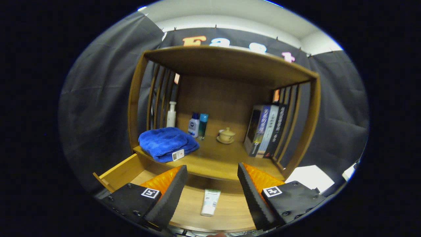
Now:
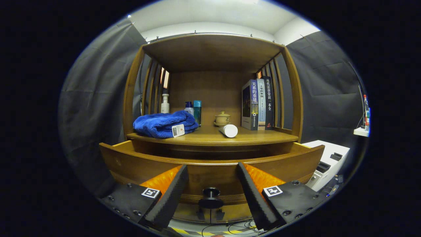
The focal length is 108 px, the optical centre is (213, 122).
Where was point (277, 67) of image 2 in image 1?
[298, 94]
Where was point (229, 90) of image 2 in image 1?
[240, 104]
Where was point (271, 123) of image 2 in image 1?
[270, 153]
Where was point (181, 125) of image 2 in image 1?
[181, 150]
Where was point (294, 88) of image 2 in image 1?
[304, 135]
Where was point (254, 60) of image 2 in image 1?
[275, 80]
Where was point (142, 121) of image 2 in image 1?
[146, 141]
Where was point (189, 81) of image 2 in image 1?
[200, 87]
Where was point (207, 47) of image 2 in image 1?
[221, 60]
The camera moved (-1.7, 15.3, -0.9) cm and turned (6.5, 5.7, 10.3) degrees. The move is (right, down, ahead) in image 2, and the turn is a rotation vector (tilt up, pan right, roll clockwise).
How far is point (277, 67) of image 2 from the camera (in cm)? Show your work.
Same point in image 1: (298, 94)
Lens distortion: too large to triangulate
Depth by eye: about 35.0 cm
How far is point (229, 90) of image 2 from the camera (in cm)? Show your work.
Same point in image 1: (240, 104)
Lens distortion: too large to triangulate
Depth by eye: about 61.7 cm
